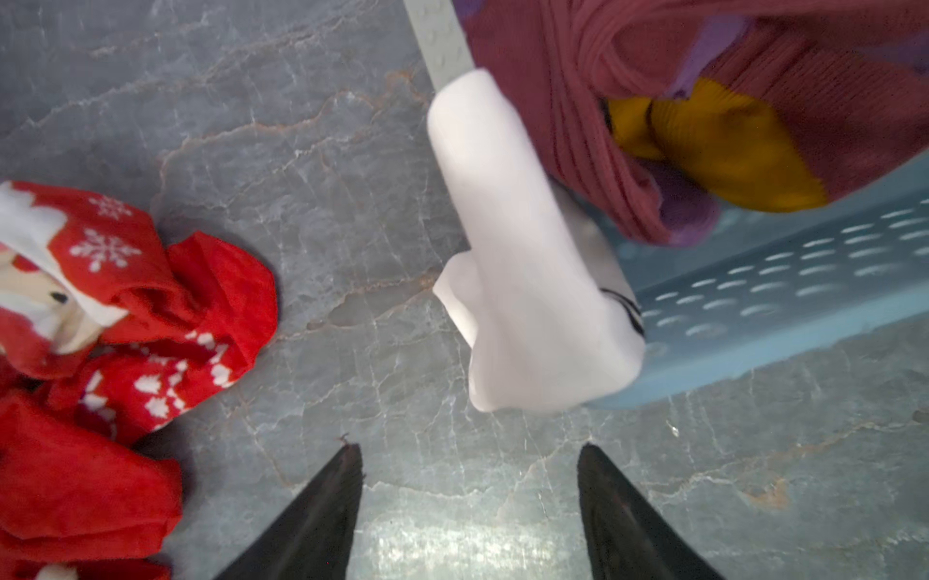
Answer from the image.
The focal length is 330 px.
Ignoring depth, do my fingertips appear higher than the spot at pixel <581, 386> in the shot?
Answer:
No.
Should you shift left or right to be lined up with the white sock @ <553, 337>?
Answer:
Relative to the end effector, the white sock @ <553, 337> falls on the right.
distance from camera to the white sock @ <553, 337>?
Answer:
The image puts the white sock @ <553, 337> at a depth of 76mm.
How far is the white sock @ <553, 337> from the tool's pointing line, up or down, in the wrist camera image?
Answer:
Measured in the wrist cam image, the white sock @ <553, 337>'s vertical distance from the end effector's aim line is 43mm up.
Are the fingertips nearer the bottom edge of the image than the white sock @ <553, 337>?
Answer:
Yes.
